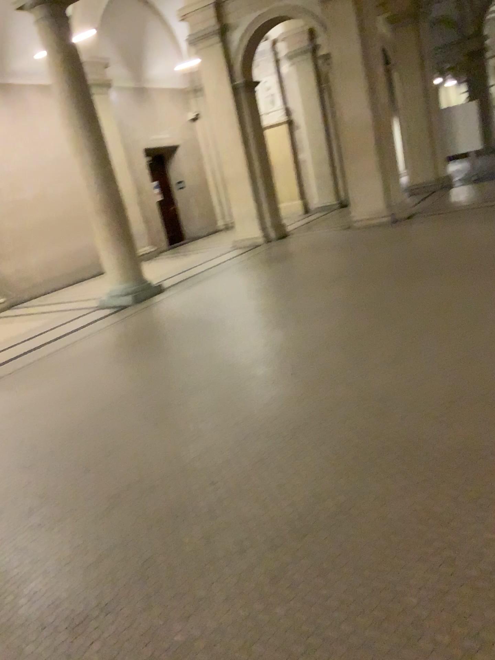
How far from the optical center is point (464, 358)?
3.50 m

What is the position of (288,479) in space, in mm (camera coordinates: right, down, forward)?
(199, 735, 2576)

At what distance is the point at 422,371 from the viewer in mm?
3449

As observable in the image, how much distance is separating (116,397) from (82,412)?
0.94ft

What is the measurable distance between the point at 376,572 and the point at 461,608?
0.99ft

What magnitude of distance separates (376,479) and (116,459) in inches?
60.8

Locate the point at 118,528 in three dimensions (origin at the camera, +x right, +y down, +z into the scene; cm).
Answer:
(-58, 93, 249)

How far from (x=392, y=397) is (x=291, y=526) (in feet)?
4.02

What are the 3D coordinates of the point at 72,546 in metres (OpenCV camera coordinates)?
(-0.77, 0.99, 2.43)

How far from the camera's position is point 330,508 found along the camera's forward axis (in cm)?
229

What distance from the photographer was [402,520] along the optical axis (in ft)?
6.93

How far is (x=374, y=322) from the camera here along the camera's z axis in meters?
4.61

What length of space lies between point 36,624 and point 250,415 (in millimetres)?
1680

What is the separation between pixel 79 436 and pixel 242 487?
1.52 meters

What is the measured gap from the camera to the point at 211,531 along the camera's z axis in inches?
91.3

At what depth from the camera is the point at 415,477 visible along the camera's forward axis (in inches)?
93.2

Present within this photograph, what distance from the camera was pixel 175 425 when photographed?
349cm

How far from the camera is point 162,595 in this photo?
6.59 feet
